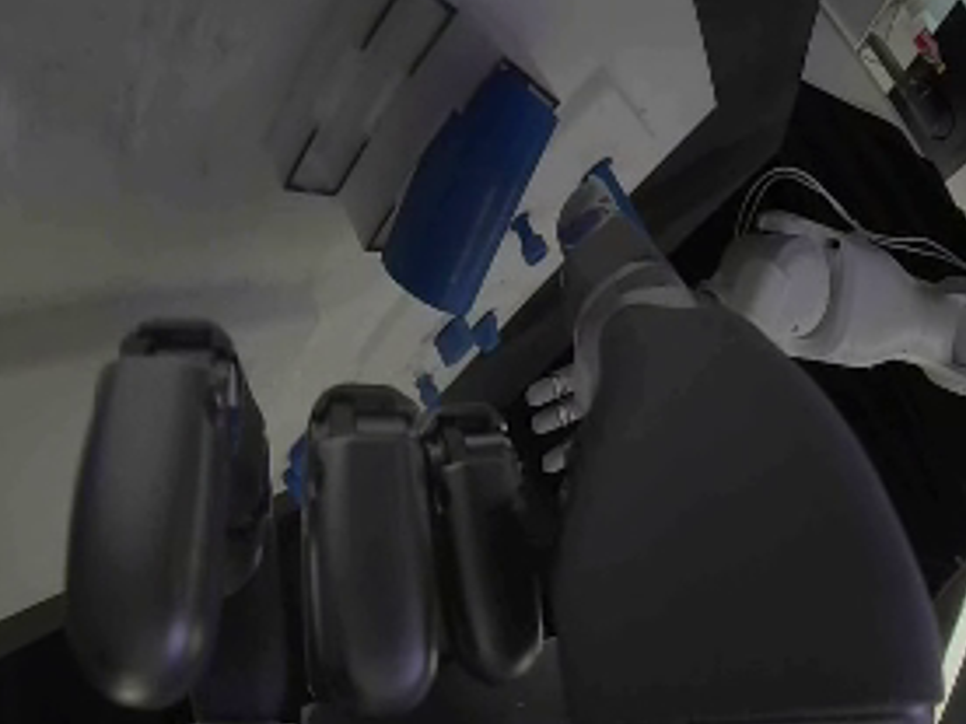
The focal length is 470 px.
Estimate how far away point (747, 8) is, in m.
0.221
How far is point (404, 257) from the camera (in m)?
0.132
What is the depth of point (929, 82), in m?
1.124
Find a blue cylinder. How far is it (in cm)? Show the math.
Pixel: (474, 176)
Opposite edges: (422, 162), (514, 206)
Apparent size = √((514 − 422)² + (206 − 162)²) = 102 px
True size ≈ 2.9 cm
Distance from the camera = focal length × true size ÷ apparent size = 470 × 2.9 ÷ 102 = 13.4 cm
